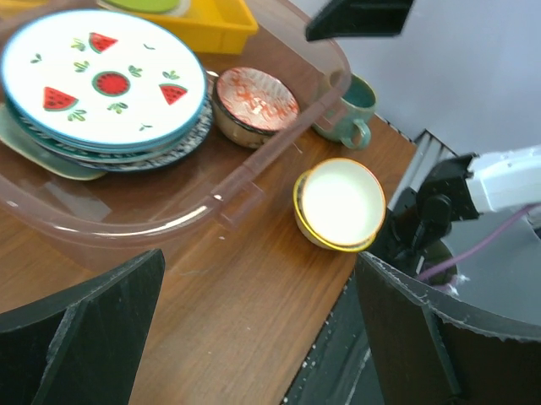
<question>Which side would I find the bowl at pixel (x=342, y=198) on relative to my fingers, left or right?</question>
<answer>right</answer>
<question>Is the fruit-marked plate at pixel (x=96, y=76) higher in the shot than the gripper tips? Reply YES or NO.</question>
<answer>YES</answer>
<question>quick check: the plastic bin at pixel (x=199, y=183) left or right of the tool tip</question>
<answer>left</answer>
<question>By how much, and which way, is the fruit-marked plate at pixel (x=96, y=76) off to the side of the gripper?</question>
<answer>left: 19.4cm</answer>
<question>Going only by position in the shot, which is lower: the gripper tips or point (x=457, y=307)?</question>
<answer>point (x=457, y=307)</answer>
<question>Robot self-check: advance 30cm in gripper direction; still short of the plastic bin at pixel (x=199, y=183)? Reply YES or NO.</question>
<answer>NO</answer>
